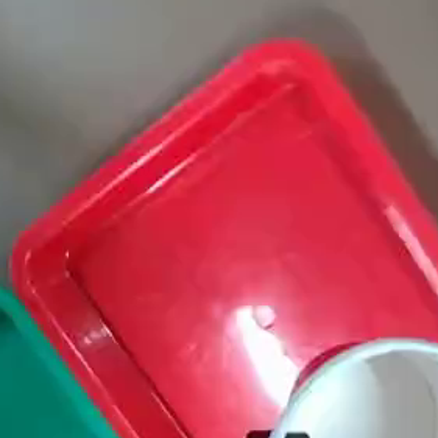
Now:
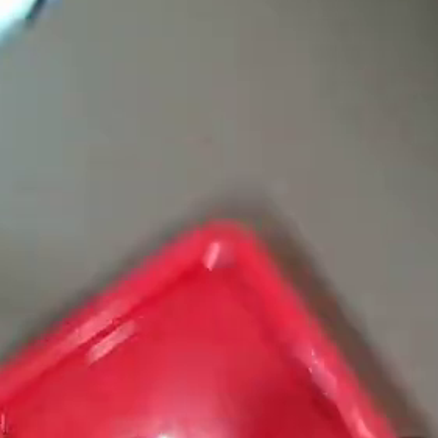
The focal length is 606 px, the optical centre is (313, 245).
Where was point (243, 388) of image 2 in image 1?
[311, 232]
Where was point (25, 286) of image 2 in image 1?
[79, 114]
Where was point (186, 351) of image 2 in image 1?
[248, 188]
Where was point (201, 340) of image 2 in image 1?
[265, 177]
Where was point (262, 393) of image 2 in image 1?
[331, 237]
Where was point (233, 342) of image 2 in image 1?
[300, 179]
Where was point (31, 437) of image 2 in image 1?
[92, 274]
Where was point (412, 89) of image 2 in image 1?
out of view
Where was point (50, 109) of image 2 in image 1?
out of view
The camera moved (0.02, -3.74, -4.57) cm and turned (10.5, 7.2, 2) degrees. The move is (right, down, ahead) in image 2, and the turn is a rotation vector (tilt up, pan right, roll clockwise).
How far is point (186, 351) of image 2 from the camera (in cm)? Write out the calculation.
In image 1: (248, 188)
Lens distortion: small
Without the rotation = (248, 188) rotated by (-10.5, -7.2, -2) degrees = (169, 303)
Shift in y = 303 - 351 = -48 px
Pixels from centre = 303 - 245 = 58 px
Depth = (focal length * move down - pixels from centre * move ahead) / shift = (606 * (-3.74) - 58 * (-4.57)) / (-48) = (-2266.44 - (-265.06)) / (-48) = -2001.38 / (-48) = 41.7 cm
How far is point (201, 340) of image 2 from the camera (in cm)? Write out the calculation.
In image 1: (265, 177)
Lens distortion: small
Without the rotation = (265, 177) rotated by (-10.5, -7.2, -2) degrees = (187, 291)
Shift in y = 291 - 340 = -49 px
Pixels from centre = 291 - 245 = 46 px
Depth = (focal length * move down - pixels from centre * move ahead) / shift = (606 * (-3.74) - 46 * (-4.57)) / (-49) = (-2266.44 - (-210.22)) / (-49) = -2056.22 / (-49) = 42.0 cm
